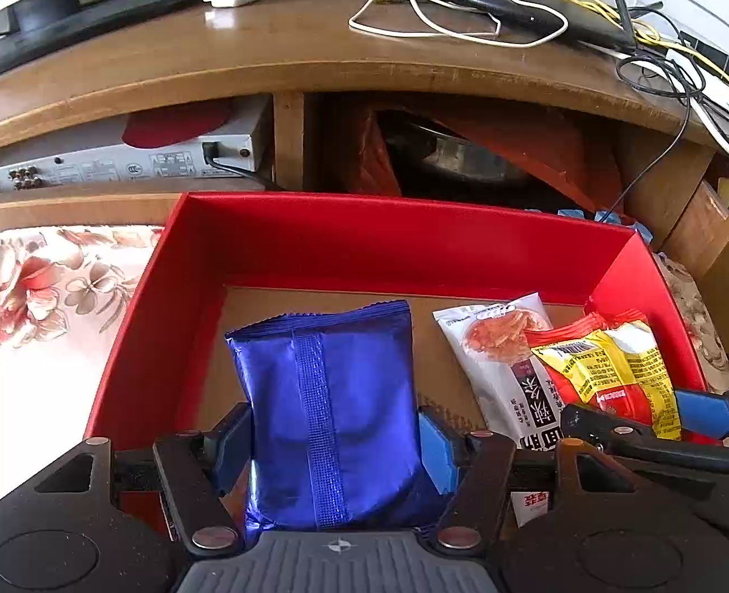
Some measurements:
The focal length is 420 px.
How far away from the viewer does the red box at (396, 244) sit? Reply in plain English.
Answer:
Looks like 23.9 cm.
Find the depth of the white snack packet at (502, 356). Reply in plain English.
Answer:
I'd estimate 21.4 cm.
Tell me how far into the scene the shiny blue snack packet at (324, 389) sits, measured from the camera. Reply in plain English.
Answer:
Its depth is about 14.5 cm.
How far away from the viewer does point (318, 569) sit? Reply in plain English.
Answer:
Point (318, 569) sits about 5.1 cm away.
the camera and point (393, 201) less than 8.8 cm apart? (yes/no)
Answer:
no
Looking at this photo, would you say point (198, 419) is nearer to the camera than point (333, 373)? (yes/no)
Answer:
no
